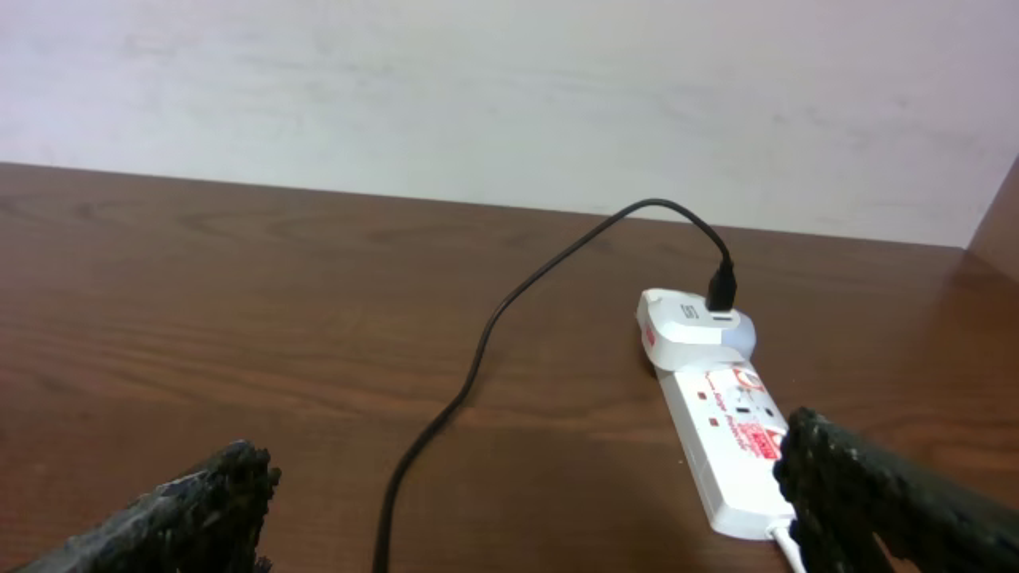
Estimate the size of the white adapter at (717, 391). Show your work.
Physical span ≈ 15.6 cm
Opposite edges: (683, 293), (768, 538)
Span in the image = √((768 − 683)² + (538 − 293)²) = 259 px
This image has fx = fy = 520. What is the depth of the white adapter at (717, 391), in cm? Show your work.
Depth = focal length × physical span ÷ span in the image = 520 × 15.6 ÷ 259 = 31.3 cm
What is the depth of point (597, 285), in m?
0.483
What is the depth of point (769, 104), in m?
0.556
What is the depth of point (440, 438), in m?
0.312
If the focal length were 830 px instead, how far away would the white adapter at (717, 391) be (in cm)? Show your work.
Depth = focal length × physical span ÷ span in the image = 830 × 15.6 ÷ 259 = 50.0 cm
